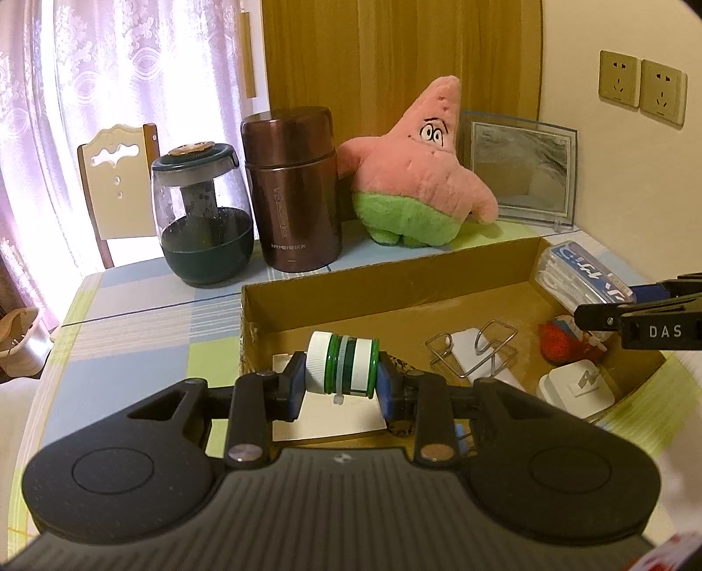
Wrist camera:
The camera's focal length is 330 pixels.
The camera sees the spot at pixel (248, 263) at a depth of 17.0 in.
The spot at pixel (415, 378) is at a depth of 3.9 in.
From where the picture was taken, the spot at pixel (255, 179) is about 14.0 in away.
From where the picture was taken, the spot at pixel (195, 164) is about 12.4 in away.
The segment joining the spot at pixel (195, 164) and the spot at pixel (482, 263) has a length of 13.0 in.
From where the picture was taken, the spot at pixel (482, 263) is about 13.3 in away.
